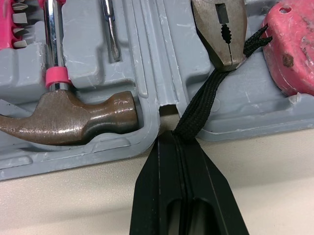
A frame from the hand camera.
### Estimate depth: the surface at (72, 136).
8.2 cm

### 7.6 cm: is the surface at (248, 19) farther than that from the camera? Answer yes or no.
yes

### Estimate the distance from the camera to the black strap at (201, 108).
8.4 cm

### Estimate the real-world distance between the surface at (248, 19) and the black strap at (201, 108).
6.0 cm

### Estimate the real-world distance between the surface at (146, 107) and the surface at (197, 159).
3.1 cm

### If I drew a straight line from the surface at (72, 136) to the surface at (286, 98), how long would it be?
9.9 cm

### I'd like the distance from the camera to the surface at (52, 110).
8.2 cm

